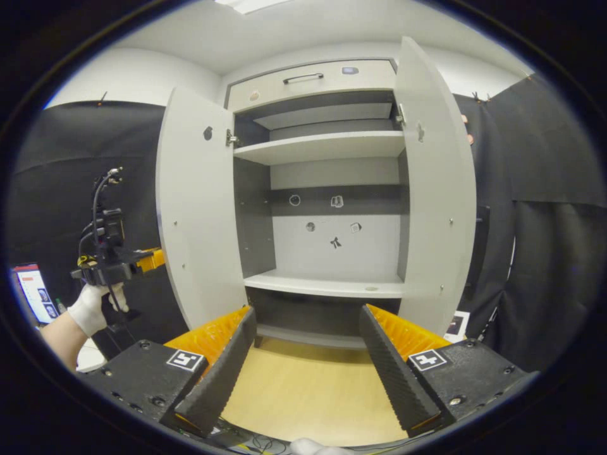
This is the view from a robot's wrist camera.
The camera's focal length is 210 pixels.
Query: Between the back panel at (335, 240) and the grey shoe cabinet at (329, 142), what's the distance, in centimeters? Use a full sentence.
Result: distance from the back panel at (335, 240) to the grey shoe cabinet at (329, 142) is roughly 46.7 cm
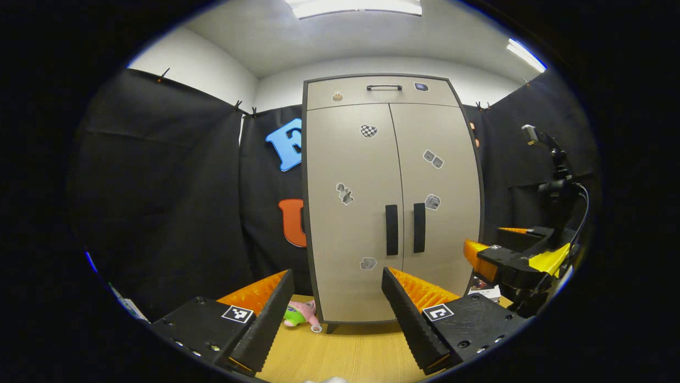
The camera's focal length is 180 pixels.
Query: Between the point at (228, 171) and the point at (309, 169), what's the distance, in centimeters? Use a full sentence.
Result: distance from the point at (228, 171) to the point at (309, 169) is roughly 66.2 cm
